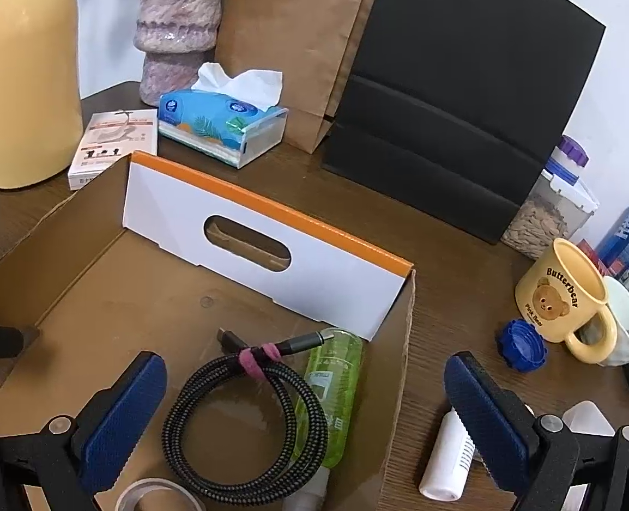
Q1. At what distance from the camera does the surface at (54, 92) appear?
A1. roughly 22.9 centimetres

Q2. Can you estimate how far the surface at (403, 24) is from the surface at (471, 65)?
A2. roughly 8.4 centimetres

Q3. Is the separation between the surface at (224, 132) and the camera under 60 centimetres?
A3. yes

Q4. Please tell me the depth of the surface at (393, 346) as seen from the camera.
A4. roughly 18.2 centimetres

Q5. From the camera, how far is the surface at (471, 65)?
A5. roughly 28.5 centimetres

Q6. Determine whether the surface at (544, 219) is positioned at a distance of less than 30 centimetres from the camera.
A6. no

